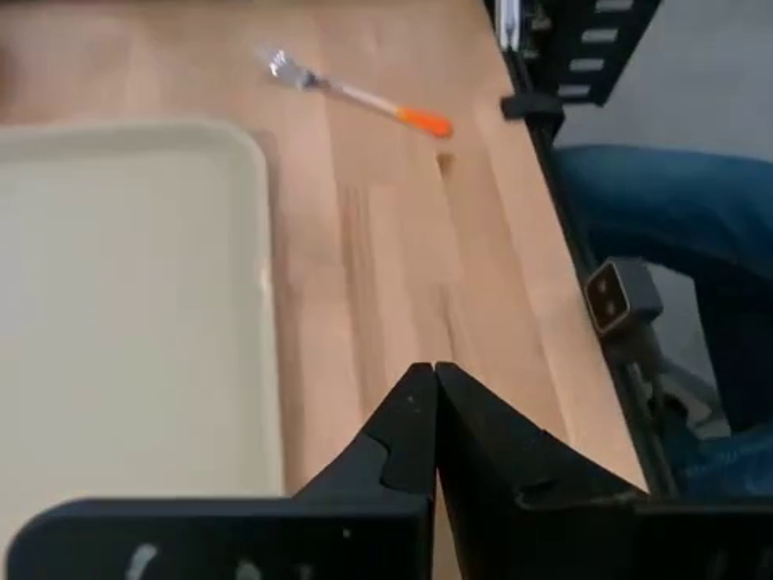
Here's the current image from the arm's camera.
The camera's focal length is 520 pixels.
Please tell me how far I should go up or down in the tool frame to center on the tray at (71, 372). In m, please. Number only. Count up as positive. -0.12
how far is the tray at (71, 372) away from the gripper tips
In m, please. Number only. 0.35
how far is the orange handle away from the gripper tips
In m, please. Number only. 0.43
